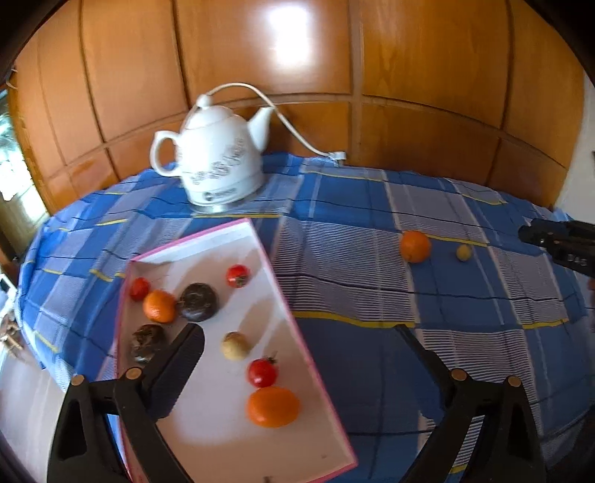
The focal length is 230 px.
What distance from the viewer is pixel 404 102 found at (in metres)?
0.358

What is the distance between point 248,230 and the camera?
0.984ft

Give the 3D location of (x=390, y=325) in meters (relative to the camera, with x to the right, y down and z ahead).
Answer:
(0.096, 0.068, 0.210)

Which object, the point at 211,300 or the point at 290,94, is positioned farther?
the point at 290,94

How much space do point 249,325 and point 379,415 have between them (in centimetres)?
15.0

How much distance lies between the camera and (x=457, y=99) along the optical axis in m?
0.307

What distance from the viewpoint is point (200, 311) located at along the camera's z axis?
211 millimetres

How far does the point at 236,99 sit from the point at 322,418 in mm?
569

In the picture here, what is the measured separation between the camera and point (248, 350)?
0.615 feet

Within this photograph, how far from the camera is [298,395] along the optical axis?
0.168 meters

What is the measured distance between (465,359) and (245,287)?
0.255 meters

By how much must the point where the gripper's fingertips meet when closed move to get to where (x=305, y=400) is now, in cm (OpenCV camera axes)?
(0.9, 8.4, 3.4)

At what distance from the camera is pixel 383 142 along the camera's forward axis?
43.4 centimetres

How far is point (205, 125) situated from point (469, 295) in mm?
448

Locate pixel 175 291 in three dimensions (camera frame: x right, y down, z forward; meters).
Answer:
(-0.149, 0.041, 0.254)

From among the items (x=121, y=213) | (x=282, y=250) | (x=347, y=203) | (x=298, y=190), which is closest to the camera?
(x=282, y=250)

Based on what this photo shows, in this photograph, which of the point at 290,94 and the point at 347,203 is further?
the point at 290,94

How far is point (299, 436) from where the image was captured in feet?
0.467

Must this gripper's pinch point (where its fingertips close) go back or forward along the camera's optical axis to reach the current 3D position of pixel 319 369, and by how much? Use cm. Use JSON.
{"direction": "forward", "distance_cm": 5.4}

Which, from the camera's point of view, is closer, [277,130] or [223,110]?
[223,110]

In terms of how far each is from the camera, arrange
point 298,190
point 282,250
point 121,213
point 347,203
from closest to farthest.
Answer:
1. point 282,250
2. point 347,203
3. point 298,190
4. point 121,213

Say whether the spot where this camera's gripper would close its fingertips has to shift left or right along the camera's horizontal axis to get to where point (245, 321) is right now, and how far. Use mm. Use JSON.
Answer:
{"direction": "left", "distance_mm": 50}

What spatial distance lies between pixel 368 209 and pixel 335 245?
4.14 inches

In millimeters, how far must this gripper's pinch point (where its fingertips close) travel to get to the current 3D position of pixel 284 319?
95

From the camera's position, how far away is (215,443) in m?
0.137

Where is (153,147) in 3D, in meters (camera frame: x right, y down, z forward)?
(-0.253, -0.199, 0.314)

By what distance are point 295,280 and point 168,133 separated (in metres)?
0.327
